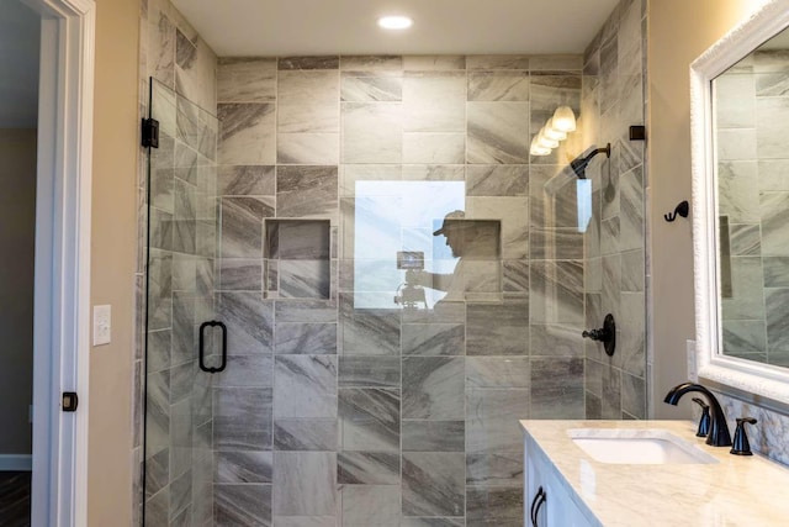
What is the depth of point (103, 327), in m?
1.97
